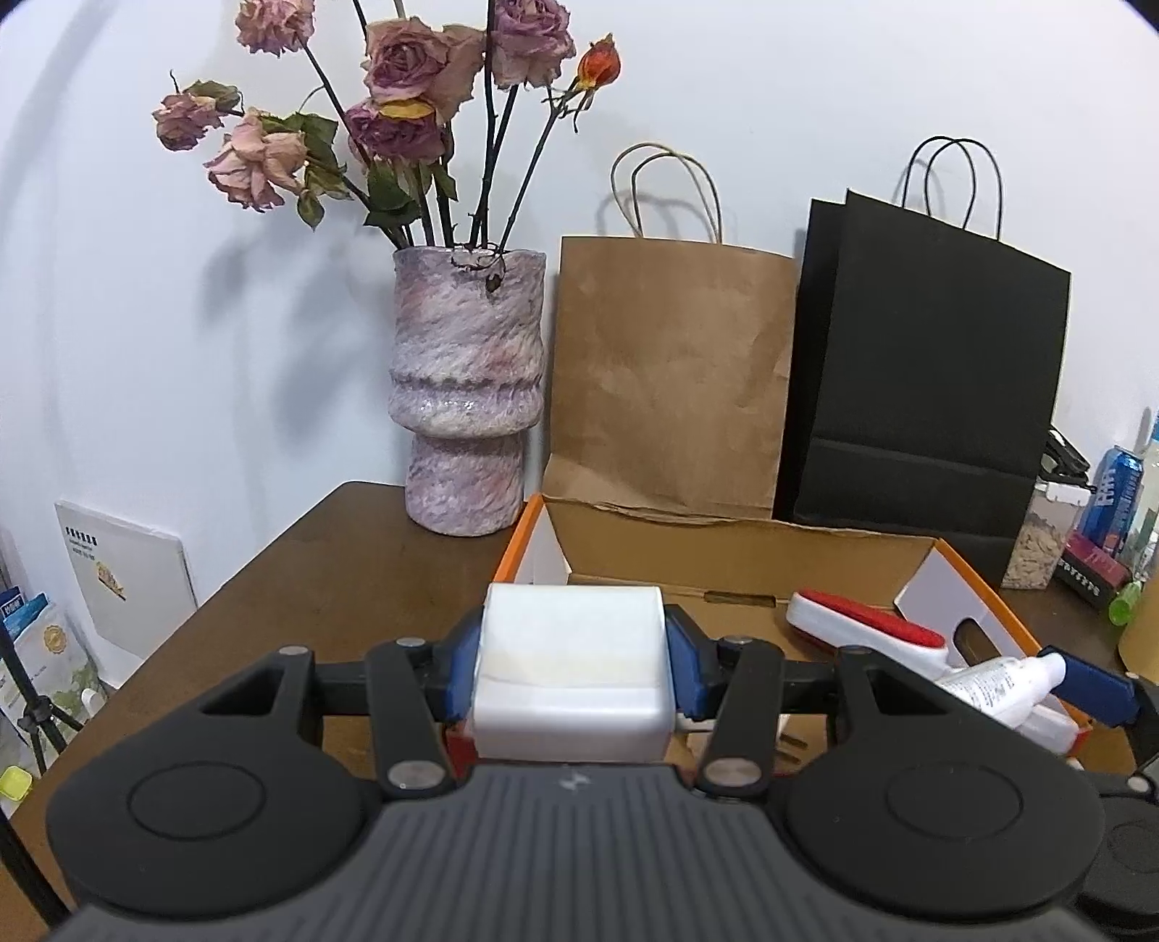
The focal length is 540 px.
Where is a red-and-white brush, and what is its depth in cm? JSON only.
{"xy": [869, 627], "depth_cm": 28.2}
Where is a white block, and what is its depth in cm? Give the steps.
Pixel: (571, 674)
Opposite edges: (474, 672), (671, 676)
Span in pixels = √((671 - 474)² + (676 - 672)²) = 197 px
Real span ≈ 4.4 cm
Distance = focal length × real span / span in pixels = 540 × 4.4 / 197 = 12.1 cm
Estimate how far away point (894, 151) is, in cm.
38.2
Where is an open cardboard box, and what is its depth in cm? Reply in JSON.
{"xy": [724, 558], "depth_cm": 38.7}
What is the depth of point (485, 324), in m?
0.379
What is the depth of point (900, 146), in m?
0.378
